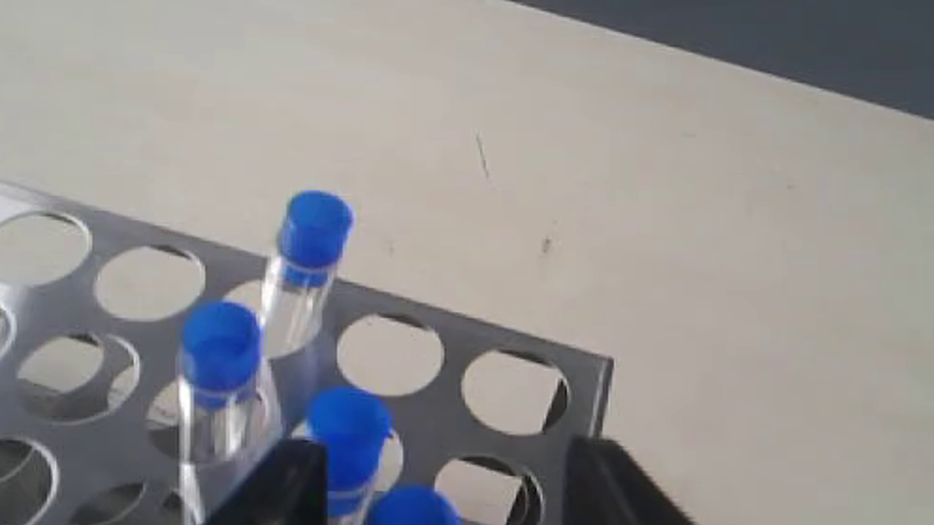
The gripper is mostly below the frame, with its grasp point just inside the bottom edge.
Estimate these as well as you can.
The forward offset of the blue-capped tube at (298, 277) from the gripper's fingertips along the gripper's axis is 51 millimeters.
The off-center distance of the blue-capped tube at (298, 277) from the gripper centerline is 26 millimeters to the left.
